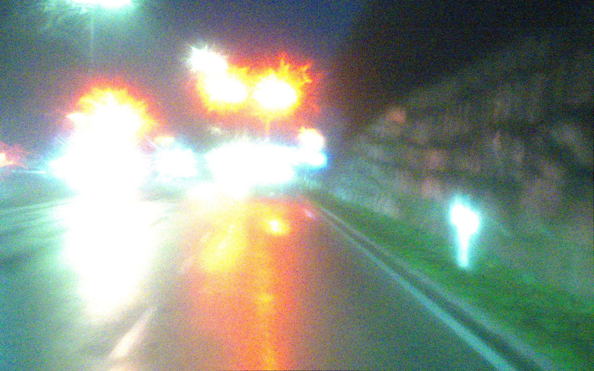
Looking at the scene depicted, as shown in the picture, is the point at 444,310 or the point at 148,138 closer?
the point at 444,310

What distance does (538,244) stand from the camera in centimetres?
1331

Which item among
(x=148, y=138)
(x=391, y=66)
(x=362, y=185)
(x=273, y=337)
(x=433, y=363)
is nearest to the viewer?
(x=433, y=363)

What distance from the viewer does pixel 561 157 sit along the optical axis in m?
12.2

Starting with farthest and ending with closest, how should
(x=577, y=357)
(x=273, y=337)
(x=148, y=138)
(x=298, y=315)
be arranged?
(x=148, y=138), (x=298, y=315), (x=273, y=337), (x=577, y=357)

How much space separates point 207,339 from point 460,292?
3.88 metres

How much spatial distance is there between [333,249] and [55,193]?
40.6 feet

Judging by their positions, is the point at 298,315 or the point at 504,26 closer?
the point at 298,315

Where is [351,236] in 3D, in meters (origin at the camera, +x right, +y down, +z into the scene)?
(1.28, 1.22, 23.85)

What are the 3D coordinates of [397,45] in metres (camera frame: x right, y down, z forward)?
(4.96, -6.53, 51.19)

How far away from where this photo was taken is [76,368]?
26.1ft

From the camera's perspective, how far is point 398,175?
27.6m

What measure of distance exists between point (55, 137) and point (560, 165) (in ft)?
64.3

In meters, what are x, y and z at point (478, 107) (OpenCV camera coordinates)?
(3.06, -1.23, 17.70)

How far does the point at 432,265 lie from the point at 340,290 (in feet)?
8.22

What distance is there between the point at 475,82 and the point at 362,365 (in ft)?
34.8

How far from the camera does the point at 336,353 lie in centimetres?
872

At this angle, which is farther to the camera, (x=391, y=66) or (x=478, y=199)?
(x=391, y=66)

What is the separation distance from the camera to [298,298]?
41.0 feet

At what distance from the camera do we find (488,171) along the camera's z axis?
1598 centimetres

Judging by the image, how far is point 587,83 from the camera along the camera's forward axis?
11.4m

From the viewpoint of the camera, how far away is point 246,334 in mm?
9655

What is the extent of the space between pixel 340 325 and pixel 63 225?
20.2 metres
